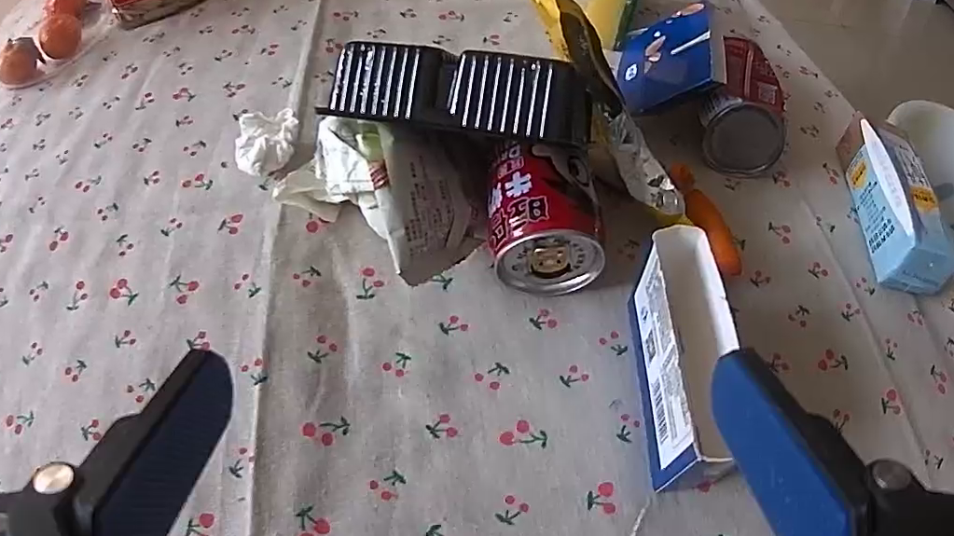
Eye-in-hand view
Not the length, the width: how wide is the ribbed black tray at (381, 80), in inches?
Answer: 1.2 inches
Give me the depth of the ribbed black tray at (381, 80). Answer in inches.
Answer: 9.0 inches
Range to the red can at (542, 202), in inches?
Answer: 9.3 inches
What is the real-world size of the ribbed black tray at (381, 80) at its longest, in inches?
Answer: 4.1 inches
